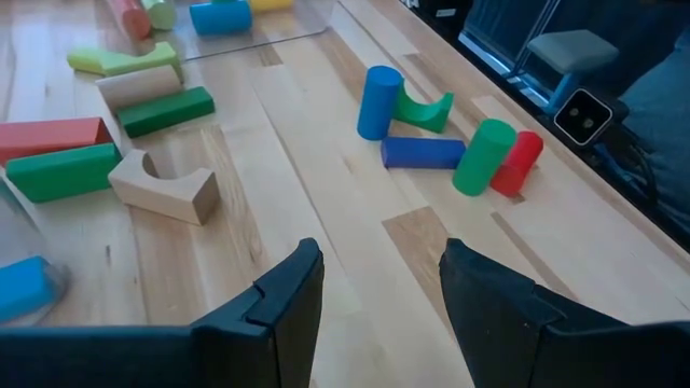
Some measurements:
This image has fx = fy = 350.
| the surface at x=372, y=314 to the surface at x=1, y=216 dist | 0.252 metres. |
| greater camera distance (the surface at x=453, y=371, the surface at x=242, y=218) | The surface at x=242, y=218. |
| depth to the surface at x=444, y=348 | 0.213 metres. |
